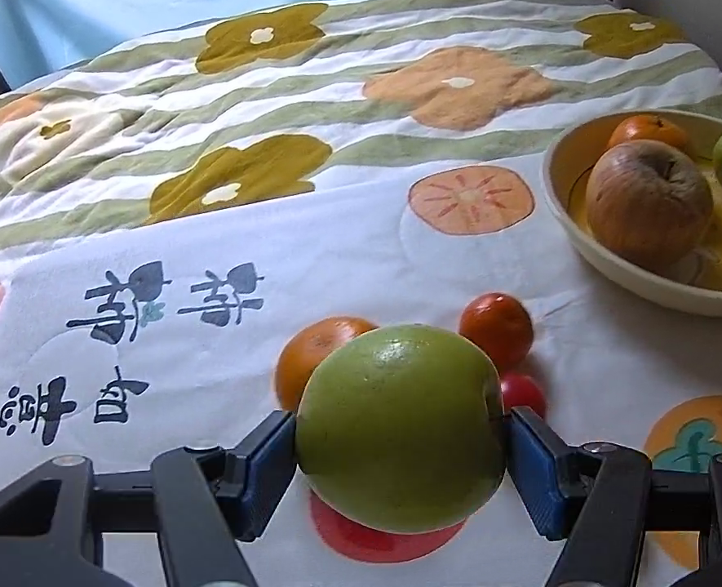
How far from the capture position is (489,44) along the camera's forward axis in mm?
1001

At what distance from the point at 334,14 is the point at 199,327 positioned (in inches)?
38.99

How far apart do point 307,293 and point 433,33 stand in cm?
86.0

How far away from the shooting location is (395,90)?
905 mm

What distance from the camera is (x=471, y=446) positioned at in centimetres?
12.8

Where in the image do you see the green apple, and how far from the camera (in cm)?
(400,438), 12.6 cm

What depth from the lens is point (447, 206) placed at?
392mm

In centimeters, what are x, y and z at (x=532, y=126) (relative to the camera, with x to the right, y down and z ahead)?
(23.5, -23.1, 79.8)

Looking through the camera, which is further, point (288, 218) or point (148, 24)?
point (148, 24)

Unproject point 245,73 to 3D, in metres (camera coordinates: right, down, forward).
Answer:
(-0.213, -0.395, 1.039)

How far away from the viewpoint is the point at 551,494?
0.10 m

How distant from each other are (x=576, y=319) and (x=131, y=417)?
0.789 ft

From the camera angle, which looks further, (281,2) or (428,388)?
(281,2)

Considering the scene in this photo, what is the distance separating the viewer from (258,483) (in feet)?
0.37

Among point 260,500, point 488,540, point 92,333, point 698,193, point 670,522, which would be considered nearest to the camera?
point 670,522

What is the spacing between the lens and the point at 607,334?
11.76 inches

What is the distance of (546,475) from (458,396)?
0.03 meters

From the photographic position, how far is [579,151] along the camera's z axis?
381 millimetres
